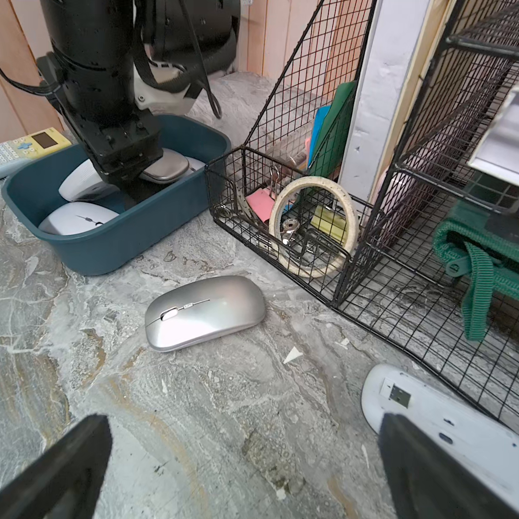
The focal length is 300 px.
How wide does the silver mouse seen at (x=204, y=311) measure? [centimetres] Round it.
Probably around 6 cm.

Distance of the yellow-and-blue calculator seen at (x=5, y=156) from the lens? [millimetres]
It's roughly 458 mm from the lens.

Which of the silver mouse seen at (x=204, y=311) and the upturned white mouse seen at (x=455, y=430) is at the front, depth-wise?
Should be the upturned white mouse.

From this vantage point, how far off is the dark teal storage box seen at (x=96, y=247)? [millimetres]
Looks like 291 mm.

